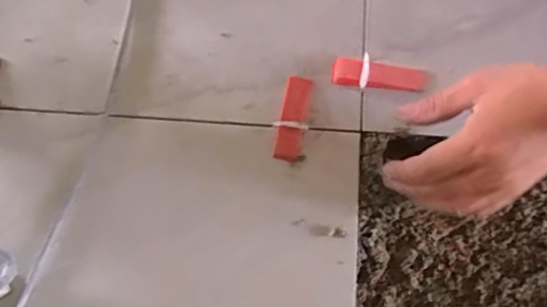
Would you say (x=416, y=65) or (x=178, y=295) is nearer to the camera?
(x=178, y=295)

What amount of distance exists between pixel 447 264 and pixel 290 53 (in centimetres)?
24.0

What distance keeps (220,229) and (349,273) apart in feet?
0.37

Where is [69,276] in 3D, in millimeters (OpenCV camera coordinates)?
(-165, 100, 387)

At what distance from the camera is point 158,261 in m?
0.39

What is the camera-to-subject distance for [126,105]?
1.372ft

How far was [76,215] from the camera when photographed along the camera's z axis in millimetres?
399

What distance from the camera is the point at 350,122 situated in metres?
0.42

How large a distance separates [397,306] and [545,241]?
0.472ft

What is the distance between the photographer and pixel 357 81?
0.41 meters

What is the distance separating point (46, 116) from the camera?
41.9 cm

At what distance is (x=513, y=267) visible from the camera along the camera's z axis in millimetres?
442

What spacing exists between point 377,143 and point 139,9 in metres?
0.24

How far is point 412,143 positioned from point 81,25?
1.044 feet

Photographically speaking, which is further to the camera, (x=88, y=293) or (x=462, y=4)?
(x=462, y=4)

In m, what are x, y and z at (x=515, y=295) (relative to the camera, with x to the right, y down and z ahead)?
(0.226, 0.133, 0.456)

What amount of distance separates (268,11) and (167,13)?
9.2cm

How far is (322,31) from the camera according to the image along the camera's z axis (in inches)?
17.28

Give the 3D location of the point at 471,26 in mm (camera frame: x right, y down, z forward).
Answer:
(181, -116, 441)

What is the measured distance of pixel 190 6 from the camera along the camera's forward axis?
0.44 metres

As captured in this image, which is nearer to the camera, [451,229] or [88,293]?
[88,293]
